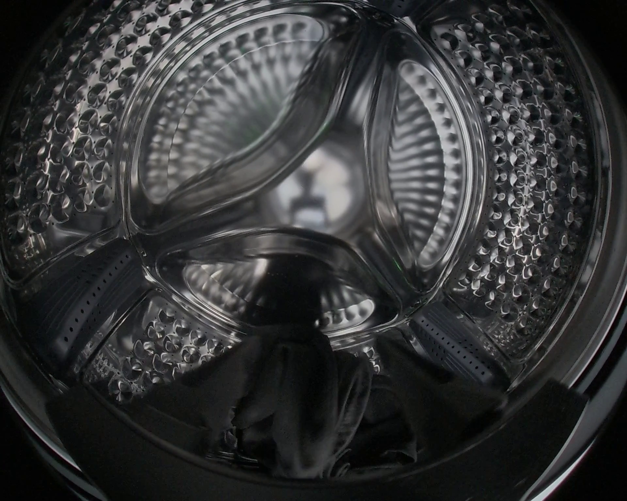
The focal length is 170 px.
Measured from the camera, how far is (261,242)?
0.177 metres

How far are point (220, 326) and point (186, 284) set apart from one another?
84mm

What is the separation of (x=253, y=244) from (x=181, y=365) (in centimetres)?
18.1

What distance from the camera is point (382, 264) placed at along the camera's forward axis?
21.3 centimetres

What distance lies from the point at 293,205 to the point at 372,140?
0.098 meters

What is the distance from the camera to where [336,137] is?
0.431ft

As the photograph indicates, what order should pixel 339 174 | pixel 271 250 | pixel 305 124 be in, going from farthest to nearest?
1. pixel 271 250
2. pixel 339 174
3. pixel 305 124

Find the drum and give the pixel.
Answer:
(523, 163)

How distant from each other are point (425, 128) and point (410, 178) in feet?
0.217

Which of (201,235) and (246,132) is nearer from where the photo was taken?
(246,132)

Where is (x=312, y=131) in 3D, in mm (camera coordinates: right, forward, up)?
(-1, 128, 104)

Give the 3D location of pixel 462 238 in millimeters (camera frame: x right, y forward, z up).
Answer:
(242, 219, 20)

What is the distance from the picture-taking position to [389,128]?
0.136 metres

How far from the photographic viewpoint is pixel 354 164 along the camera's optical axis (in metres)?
0.146

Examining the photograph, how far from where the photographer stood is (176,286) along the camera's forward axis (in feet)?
0.645

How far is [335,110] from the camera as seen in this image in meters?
0.120

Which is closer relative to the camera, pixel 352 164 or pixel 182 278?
pixel 352 164

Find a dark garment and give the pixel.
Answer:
(293, 391)

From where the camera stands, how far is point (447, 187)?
0.192m
